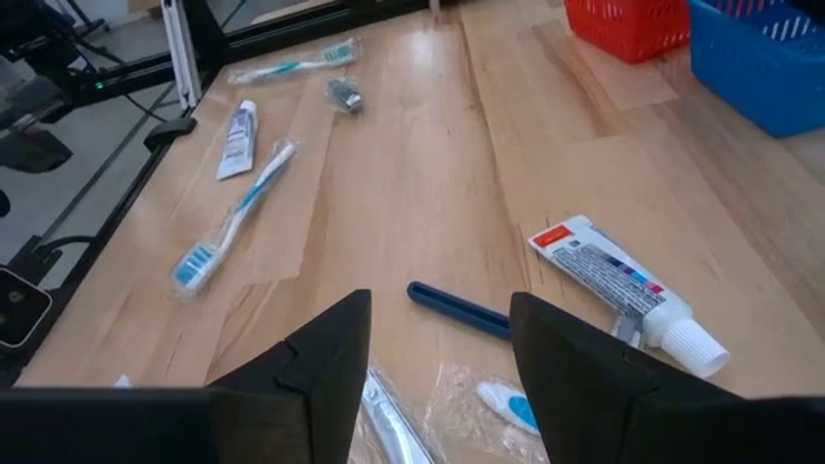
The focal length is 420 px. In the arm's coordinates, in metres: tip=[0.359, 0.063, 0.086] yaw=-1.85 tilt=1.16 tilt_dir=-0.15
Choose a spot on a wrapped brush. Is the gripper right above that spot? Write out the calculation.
Wrapped brush: at (508, 406)
Where the gripper would land: (495, 438)
Offset right in the image ~ 0.008 m
Offset up in the image ~ 0.012 m
Image right, in the arm's axes = (cos(yaw), sin(yaw)) = (cos(-1.85), sin(-1.85)) = (-0.276, -0.961)
Image up, in the arm's axes = (-sin(yaw), cos(yaw)) = (0.961, -0.276)
Move = offset right * image right + offset up * image up = 0.008 * (-0.276, -0.961) + 0.012 * (0.961, -0.276) = (0.009, -0.011) m
New position = tip + move = (0.359, 0.063) + (0.009, -0.011) = (0.368, 0.052) m
Length of the move = sqrt(0.009**2 + (-0.011)**2) = 0.014 m
Lined up (within 0.02 m)? 0.014 < 0.02, so yes
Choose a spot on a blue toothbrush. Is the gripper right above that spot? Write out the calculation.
Blue toothbrush: at (459, 311)
Where the gripper would land: (495, 438)
Offset right in the image ~ -0.009 m
Offset up in the image ~ 0.061 m
Image right, in the arm's axes = (cos(yaw), sin(yaw)) = (cos(-1.85), sin(-1.85)) = (-0.276, -0.961)
Image up, in the arm's axes = (-sin(yaw), cos(yaw)) = (0.961, -0.276)
Move = offset right * image right + offset up * image up = -0.009 * (-0.276, -0.961) + 0.061 * (0.961, -0.276) = (0.061, -0.008) m
New position = tip + move = (0.359, 0.063) + (0.061, -0.008) = (0.420, 0.055) m
Length of the move = sqrt(0.061**2 + (-0.008)**2) = 0.062 m
Lined up (within 0.02 m)? 0.062 >= 0.02, so no
